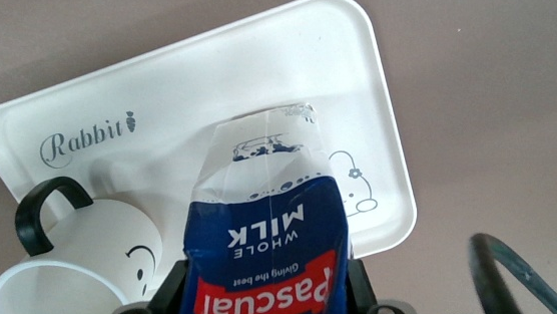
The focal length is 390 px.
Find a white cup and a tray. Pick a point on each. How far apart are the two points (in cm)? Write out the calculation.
White cup: pixel (93, 267), depth ≈ 24.6 cm
Tray: pixel (126, 127), depth ≈ 29.5 cm
Offset across the image ≈ 9.0 cm
Depth offset = 29.5 - 24.6 = 4.9 cm
Straight-line distance = √(offset across the image² + depth offset²) = √(9.0² + 4.9²) = 10.2 cm
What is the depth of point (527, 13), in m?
0.275
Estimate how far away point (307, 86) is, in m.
0.286
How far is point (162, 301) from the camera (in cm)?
12.4
